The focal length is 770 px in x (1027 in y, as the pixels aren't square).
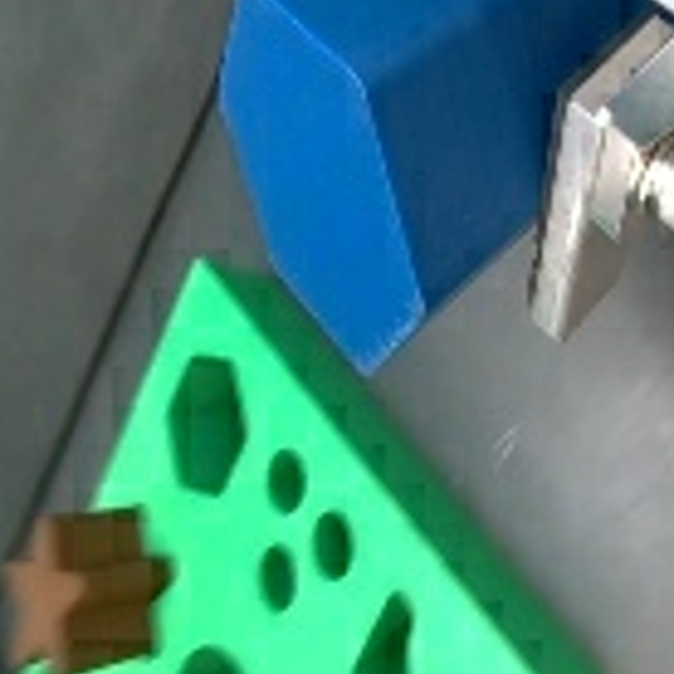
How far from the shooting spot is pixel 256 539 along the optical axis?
344mm

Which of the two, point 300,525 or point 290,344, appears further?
point 290,344

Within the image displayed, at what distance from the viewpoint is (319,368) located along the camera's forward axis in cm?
36.6

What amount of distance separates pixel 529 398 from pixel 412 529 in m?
0.071

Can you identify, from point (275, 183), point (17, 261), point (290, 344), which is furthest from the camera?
point (17, 261)

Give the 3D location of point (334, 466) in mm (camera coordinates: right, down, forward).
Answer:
(0, 41, 323)

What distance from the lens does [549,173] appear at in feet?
0.391

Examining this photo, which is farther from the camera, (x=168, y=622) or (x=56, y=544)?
(x=168, y=622)

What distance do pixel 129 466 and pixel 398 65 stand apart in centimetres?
32.1

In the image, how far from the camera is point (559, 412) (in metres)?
0.319

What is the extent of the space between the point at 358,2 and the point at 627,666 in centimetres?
25.4

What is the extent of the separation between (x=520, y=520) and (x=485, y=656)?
6.0cm

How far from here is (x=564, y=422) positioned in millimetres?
317

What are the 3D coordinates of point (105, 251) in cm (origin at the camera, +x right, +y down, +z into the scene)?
(-13.6, -3.8, 46.5)

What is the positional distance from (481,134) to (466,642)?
20.1 cm

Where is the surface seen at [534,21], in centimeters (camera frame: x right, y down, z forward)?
(3.2, -3.8, 11.9)

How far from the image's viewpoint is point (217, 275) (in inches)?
14.73

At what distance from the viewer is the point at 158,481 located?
38.3cm

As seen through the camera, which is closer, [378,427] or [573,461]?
[573,461]

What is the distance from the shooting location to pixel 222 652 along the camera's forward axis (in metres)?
0.385

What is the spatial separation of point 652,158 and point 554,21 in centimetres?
2.8

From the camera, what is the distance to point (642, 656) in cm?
29.2

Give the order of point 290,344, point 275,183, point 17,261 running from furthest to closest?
point 17,261 → point 290,344 → point 275,183
